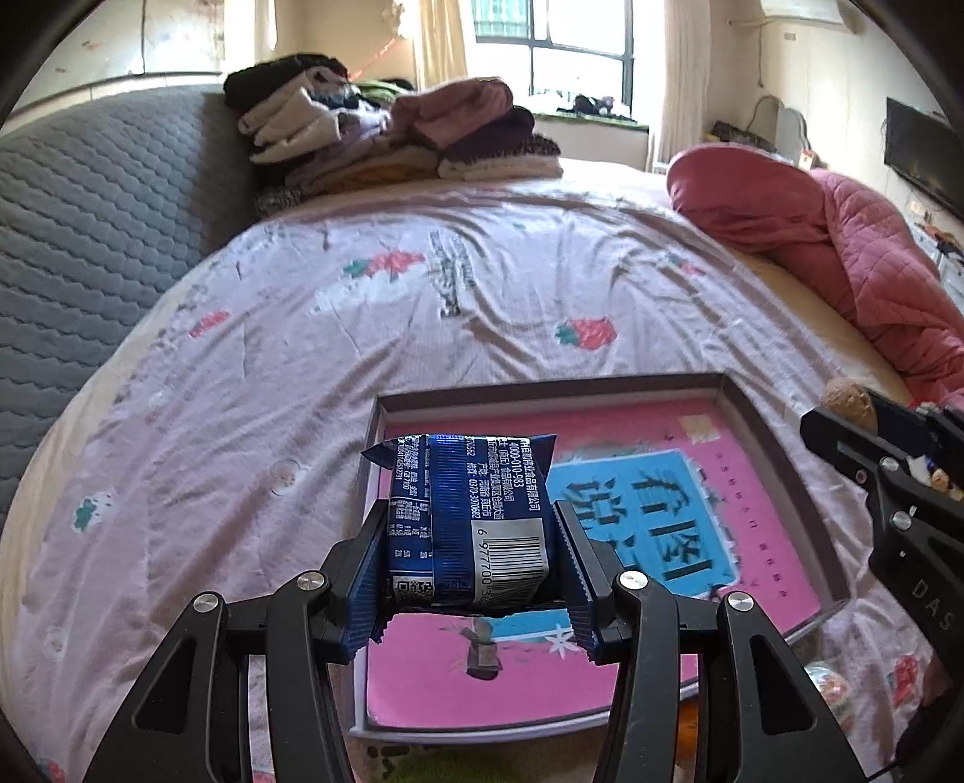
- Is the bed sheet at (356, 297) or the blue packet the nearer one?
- The blue packet.
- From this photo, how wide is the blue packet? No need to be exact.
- I'd estimate 5 centimetres.
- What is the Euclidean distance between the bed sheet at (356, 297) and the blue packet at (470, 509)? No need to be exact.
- Approximately 39 centimetres.
